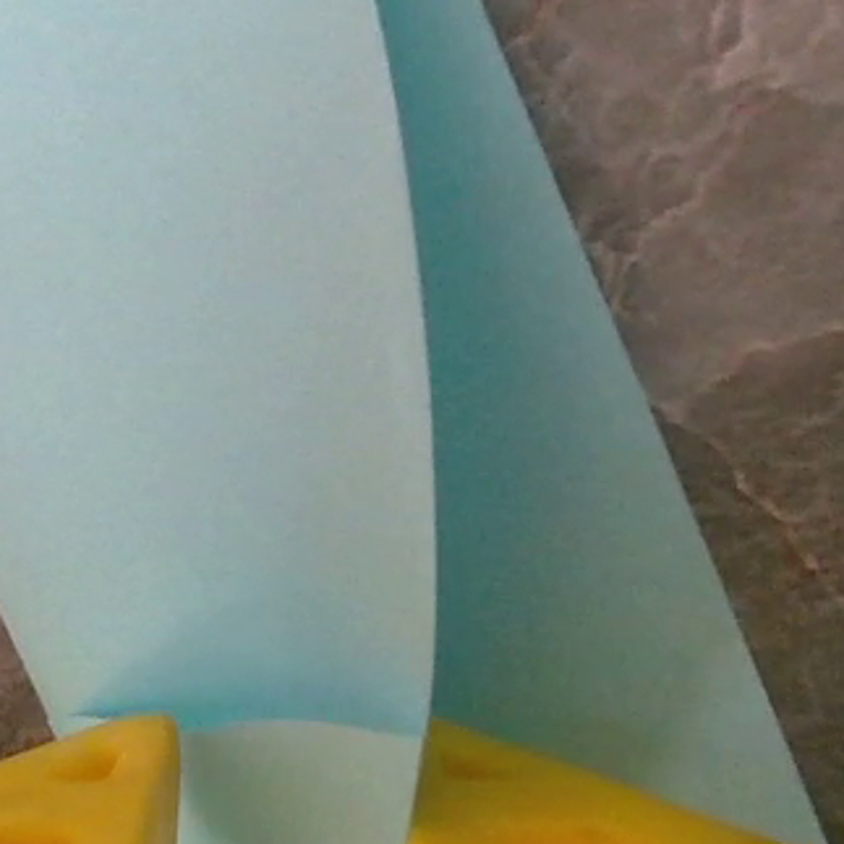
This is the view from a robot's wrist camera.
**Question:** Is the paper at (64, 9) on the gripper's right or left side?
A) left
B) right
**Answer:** A

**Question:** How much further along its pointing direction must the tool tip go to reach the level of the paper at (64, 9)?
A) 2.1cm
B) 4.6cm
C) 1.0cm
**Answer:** B

